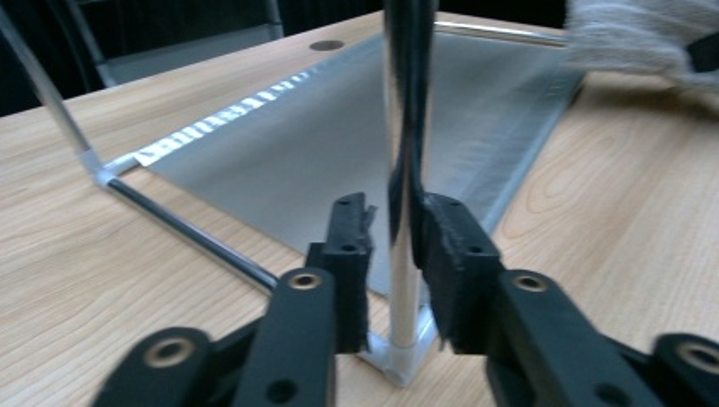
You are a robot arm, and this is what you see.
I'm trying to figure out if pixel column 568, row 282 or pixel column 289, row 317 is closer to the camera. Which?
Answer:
Pixel column 289, row 317.
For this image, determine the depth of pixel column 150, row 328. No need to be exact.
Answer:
Approximately 176 mm.
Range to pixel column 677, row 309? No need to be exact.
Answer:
Approximately 170 mm.
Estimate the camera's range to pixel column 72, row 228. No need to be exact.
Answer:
Approximately 236 mm.
